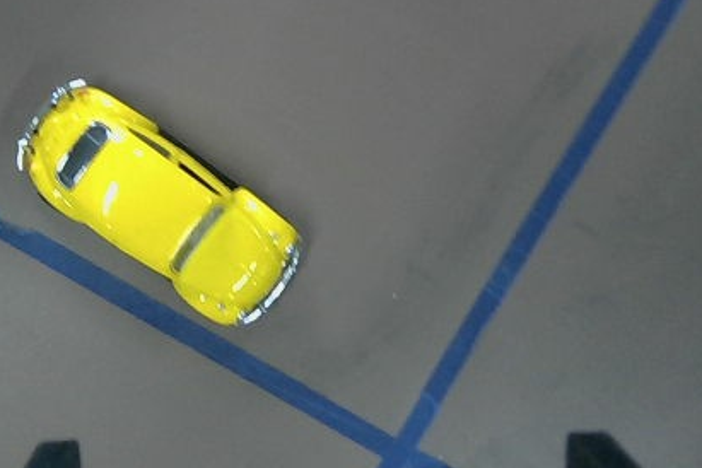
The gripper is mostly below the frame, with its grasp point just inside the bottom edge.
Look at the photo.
Question: fingertips to the yellow beetle car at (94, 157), forward component along the gripper's pointing direction only in centimeters?
Answer: 12.9 centimeters.

Question: In the tool frame, what is the left/right and up/down move toward the yellow beetle car in centimeters?
Answer: 7.2 centimeters to the left; 5.0 centimeters up.

